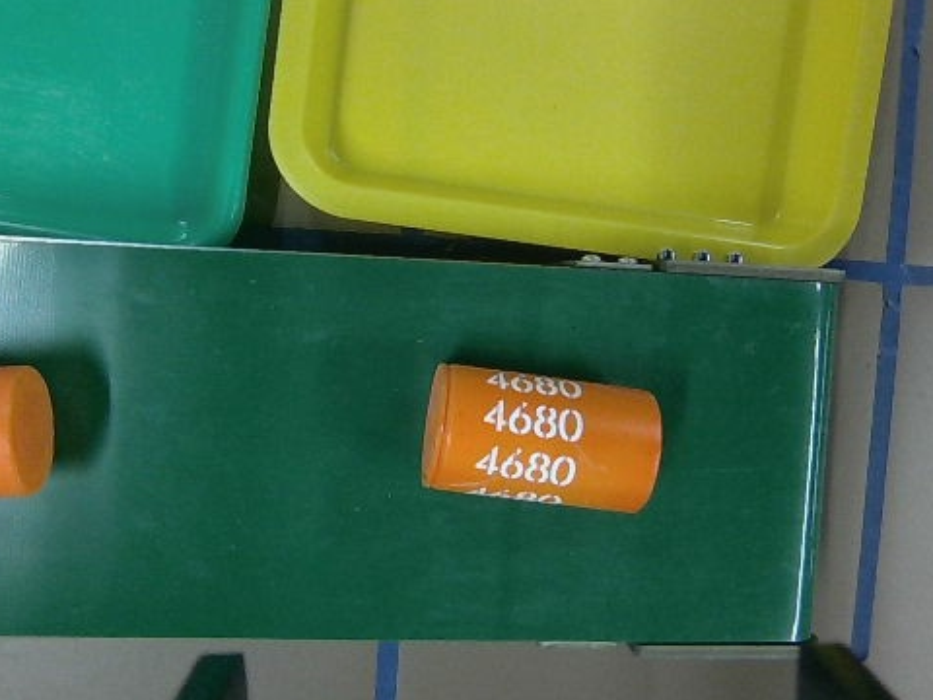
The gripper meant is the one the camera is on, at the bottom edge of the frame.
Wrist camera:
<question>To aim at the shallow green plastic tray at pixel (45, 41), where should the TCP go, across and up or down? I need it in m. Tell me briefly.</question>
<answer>0.185 m left and 0.160 m up, roughly.</answer>
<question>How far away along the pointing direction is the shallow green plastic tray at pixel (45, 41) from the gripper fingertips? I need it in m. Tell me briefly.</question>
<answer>The shallow green plastic tray at pixel (45, 41): 0.245 m.</answer>
